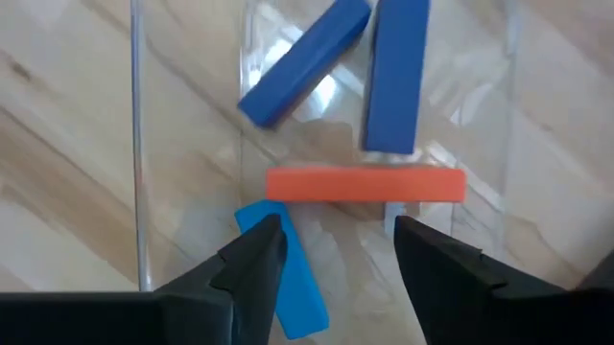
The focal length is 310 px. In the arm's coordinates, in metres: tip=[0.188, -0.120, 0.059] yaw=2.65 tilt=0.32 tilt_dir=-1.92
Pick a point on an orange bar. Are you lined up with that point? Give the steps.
Orange bar: pixel (365, 184)
Spot straight below the gripper: (336, 201)
Error right in the picture ≈ 0.011 m
Error up in the picture ≈ 0.013 m
Picture right, in the arm's axes = (cos(yaw), sin(yaw)) = (cos(2.65), sin(2.65)) = (-0.882, 0.472)
Picture up, in the arm's axes = (-sin(yaw), cos(yaw)) = (-0.472, -0.882)
Move = error right * picture right + error up * picture up = 0.011 * (-0.882, 0.472) + 0.013 * (-0.472, -0.882) = (-0.016, -0.006) m
Goal = tip + move = (0.188, -0.120) + (-0.016, -0.006) = (0.172, -0.126) m
Length of the move = sqrt((-0.016)^2 + (-0.006)^2) = 0.017 m
Lined up (within 0.02 m)? 0.017 < 0.02, so yes
